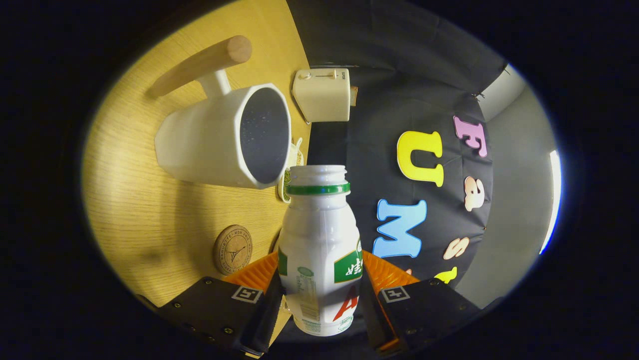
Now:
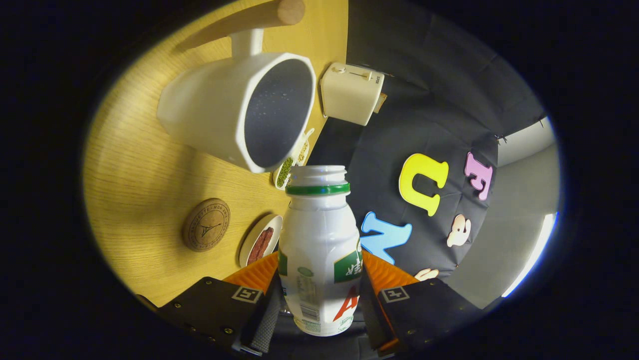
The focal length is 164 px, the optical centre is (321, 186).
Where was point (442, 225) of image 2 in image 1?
[454, 192]
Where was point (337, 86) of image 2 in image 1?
[309, 92]
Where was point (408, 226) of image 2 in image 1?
[422, 202]
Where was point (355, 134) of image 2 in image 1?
[342, 131]
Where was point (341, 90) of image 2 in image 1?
[313, 95]
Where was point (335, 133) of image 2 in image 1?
[324, 135]
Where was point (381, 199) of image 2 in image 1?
[387, 184]
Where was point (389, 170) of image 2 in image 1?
[385, 154]
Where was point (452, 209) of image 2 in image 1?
[458, 174]
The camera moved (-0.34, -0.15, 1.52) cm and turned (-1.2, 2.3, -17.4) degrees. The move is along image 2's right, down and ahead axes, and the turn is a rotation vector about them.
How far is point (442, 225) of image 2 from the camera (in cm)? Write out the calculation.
Match in image 1: (454, 192)
Lens distortion: too large to triangulate
Depth ≈ 63.5 cm
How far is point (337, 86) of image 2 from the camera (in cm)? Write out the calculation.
Match in image 1: (309, 92)
Lens distortion: too large to triangulate
Depth ≈ 32.4 cm
